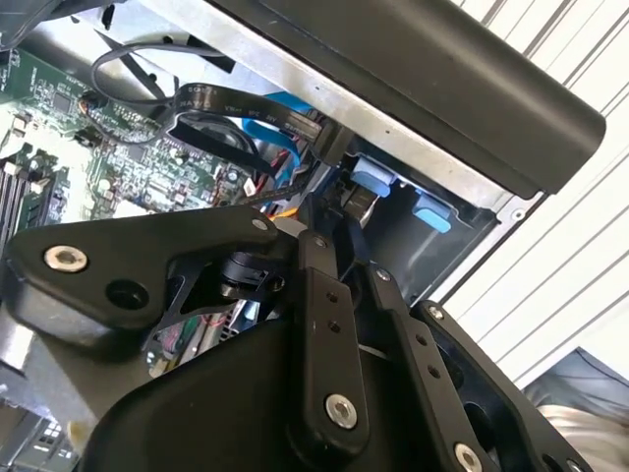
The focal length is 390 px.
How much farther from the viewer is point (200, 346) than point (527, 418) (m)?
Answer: 0.212
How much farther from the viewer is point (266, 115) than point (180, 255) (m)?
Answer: 0.038
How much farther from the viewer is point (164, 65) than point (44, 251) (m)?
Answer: 0.124
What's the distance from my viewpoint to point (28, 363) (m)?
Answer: 0.065
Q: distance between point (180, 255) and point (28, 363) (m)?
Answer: 0.032
